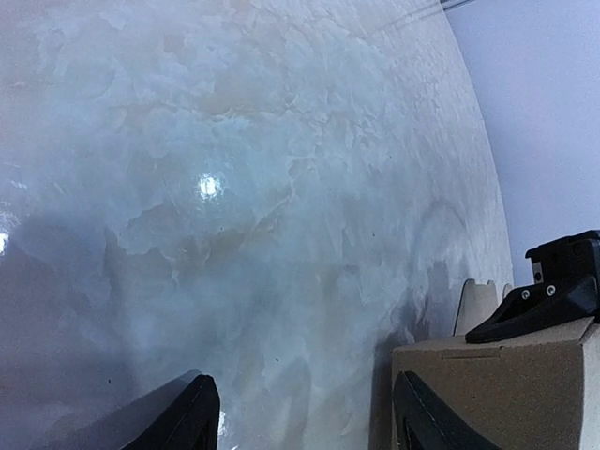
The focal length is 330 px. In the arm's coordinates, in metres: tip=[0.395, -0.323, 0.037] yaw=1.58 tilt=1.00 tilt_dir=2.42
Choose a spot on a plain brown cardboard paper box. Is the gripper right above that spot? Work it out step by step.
Plain brown cardboard paper box: at (526, 389)
Going straight down, the gripper lands at: (251, 375)
Error right in the image ~ 0.069 m
Error up in the image ~ -0.016 m
Image right, in the arm's axes = (cos(yaw), sin(yaw)) = (cos(1.58), sin(1.58)) = (-0.009, 1.000)
Image up, in the arm's axes = (-sin(yaw), cos(yaw)) = (-1.000, -0.009)
Move = error right * image right + error up * image up = 0.069 * (-0.009, 1.000) + (-0.016) * (-1.000, -0.009) = (0.015, 0.069) m
New position = tip + move = (0.395, -0.323) + (0.015, 0.069) = (0.410, -0.254) m
Length of the move = sqrt(0.015**2 + 0.069**2) = 0.071 m
Lined up (within 0.02 m)? 0.071 >= 0.02, so no
